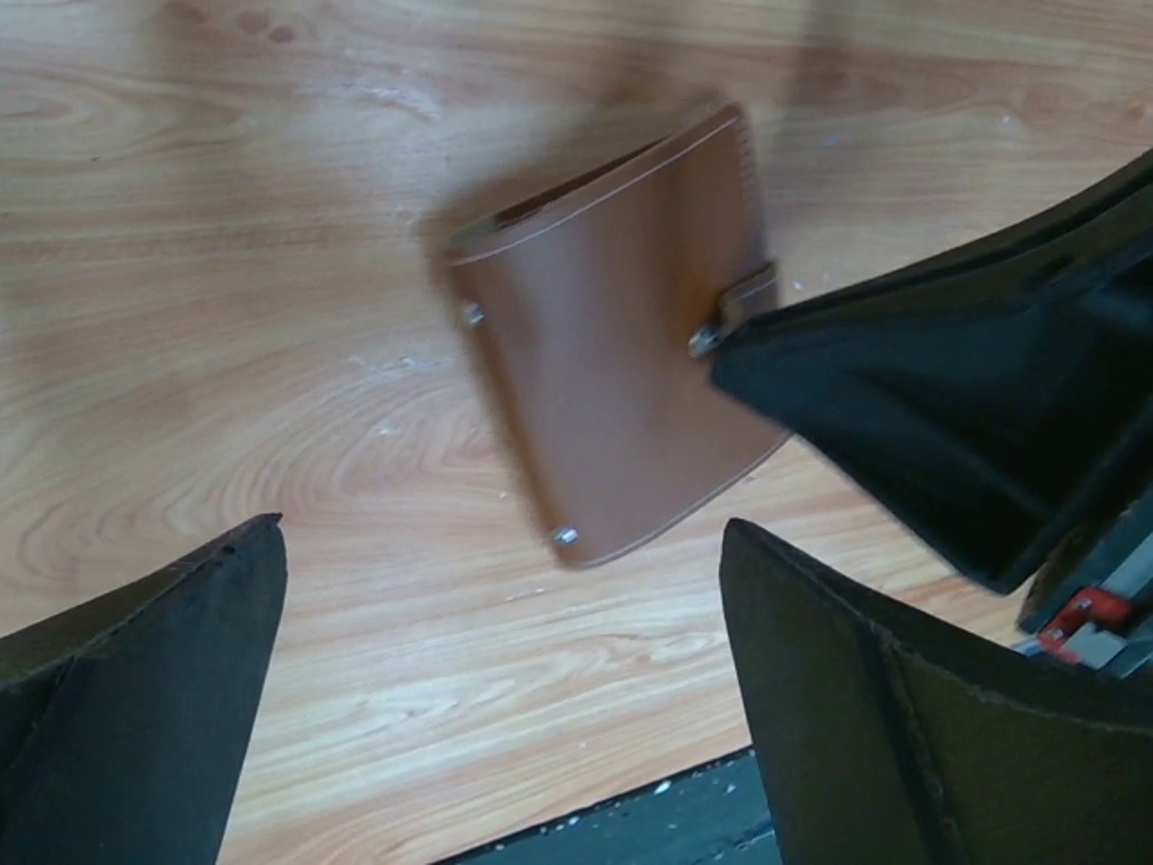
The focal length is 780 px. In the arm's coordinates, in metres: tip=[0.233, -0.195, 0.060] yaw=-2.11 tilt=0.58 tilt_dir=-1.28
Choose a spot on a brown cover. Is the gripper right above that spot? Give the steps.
Brown cover: at (597, 269)
Where the gripper would land: (410, 416)
Gap right in the picture ≈ 0.041 m
Gap up in the picture ≈ 0.037 m
Picture right, in the arm's axes = (cos(yaw), sin(yaw)) = (cos(-2.11), sin(-2.11)) = (-0.513, -0.858)
Picture up, in the arm's axes = (-sin(yaw), cos(yaw)) = (0.858, -0.513)
Move = gap right * picture right + gap up * picture up = 0.041 * (-0.513, -0.858) + 0.037 * (0.858, -0.513) = (0.011, -0.054) m
Target = tip + move = (0.233, -0.195) + (0.011, -0.054) = (0.244, -0.249) m
Length of the move = sqrt(0.011^2 + (-0.054)^2) = 0.055 m
Lined up (within 0.02 m)? 0.055 >= 0.02, so no
